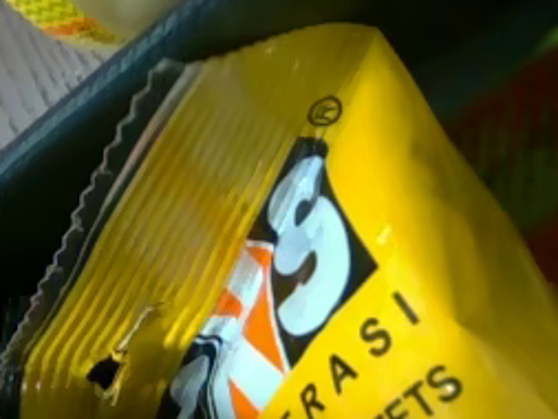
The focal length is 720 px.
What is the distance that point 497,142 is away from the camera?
0.11 m

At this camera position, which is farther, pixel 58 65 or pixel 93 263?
pixel 58 65

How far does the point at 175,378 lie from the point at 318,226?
2.6cm

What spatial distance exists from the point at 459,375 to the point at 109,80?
0.04 metres

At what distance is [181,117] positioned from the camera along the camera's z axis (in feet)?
0.23

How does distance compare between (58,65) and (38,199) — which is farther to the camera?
(58,65)

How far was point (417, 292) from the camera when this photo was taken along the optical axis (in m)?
0.07

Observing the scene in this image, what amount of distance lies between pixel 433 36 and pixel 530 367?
0.179 ft

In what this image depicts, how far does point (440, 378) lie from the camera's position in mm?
67

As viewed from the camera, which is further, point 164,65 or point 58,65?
point 58,65

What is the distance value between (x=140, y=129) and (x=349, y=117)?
0.073ft

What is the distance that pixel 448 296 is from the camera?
0.227 ft

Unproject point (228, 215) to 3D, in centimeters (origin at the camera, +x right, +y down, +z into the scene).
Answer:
(-0.6, 0.1, 7.8)

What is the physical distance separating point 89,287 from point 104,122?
0.02m

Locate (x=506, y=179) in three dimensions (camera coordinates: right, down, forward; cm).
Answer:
(3.1, -0.4, 10.9)

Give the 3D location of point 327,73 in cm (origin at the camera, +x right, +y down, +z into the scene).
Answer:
(0.5, -1.4, 7.8)

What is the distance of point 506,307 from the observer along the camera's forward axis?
72 mm

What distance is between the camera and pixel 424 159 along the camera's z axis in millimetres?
75

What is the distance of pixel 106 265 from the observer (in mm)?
74

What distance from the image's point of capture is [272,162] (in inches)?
3.08

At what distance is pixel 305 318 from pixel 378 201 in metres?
0.01
